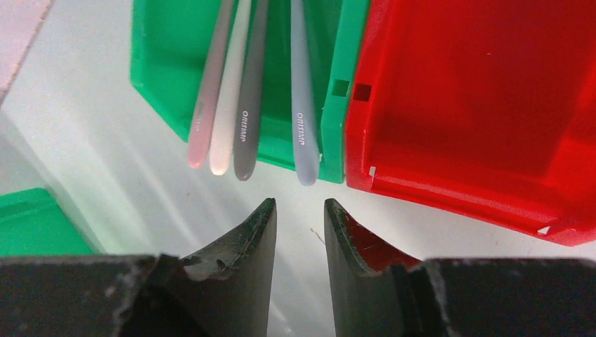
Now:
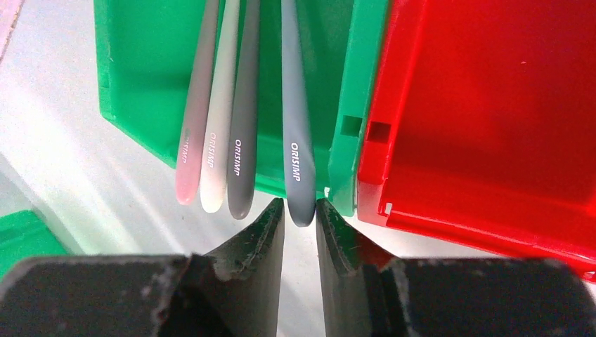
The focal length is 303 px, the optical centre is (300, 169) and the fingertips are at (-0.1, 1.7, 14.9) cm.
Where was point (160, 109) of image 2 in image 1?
[178, 85]
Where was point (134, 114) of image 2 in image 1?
[157, 85]
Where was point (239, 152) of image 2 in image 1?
[245, 121]
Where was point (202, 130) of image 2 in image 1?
[213, 103]
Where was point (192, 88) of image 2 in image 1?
[207, 65]
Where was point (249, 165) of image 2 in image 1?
[254, 132]
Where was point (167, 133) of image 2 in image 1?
[182, 107]
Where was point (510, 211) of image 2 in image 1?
[479, 181]
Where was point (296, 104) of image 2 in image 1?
[302, 78]
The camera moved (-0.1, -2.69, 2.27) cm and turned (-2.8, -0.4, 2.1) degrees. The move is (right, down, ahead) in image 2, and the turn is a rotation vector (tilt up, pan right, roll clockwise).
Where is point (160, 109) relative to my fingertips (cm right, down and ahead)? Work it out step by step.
In image 1: (178, 85)
Lens distortion: small
Corrected for the turn = (178, 85) rotated by (2.8, 0.4, -2.1) degrees = (175, 74)
Disparity in y = 74 − 109 = -35 px
Pixels from centre = 74 − 169 = -95 px
Depth = (focal length × move down − pixels from centre × move ahead) ÷ disparity = (303 × (-2.69) − (-95) × 2.27) ÷ (-35) = (-815.07 − (-215.65)) ÷ (-35) = -599.42 ÷ (-35) = 17.1 cm
Right of the camera = (x − centre x) × depth ÷ focal length = (160 − 300) × 17.1 ÷ 303 = -7.9 cm
Down from the camera = (y − centre y) × depth ÷ focal length = (109 − 169) × 17.1 ÷ 303 = -3.4 cm
From the fingertips = (right, down, depth) − fingertips = (-7.9, -3.4, 17.1) − (-0.1, 1.7, 14.9) = (-7.8, -5.1, 2.2) cm
Between the fingers? no
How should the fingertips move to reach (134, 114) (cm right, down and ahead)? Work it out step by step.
In image 1: (157, 85)
Lens distortion: small
Corrected for the turn = (157, 85) rotated by (2.8, 0.4, -2.1) degrees = (154, 74)
Disparity in y = 74 − 114 = -40 px
Pixels from centre = 74 − 169 = -95 px
Depth = (focal length × move down − pixels from centre × move ahead) ÷ disparity = (303 × (-2.69) − (-95) × 2.27) ÷ (-40) = (-815.07 − (-215.65)) ÷ (-40) = -599.42 ÷ (-40) = 15.0 cm
Right of the camera = (x − centre x) × depth ÷ focal length = (134 − 300) × 15.0 ÷ 303 = -8.2 cm
Down from the camera = (y − centre y) × depth ÷ focal length = (114 − 169) × 15.0 ÷ 303 = -2.7 cm
From the fingertips = (right, down, depth) − fingertips = (-8.2, -2.7, 15.0) − (-0.1, 1.7, 14.9) = (-8.1, -4.4, 0.1) cm
Between the fingers? no
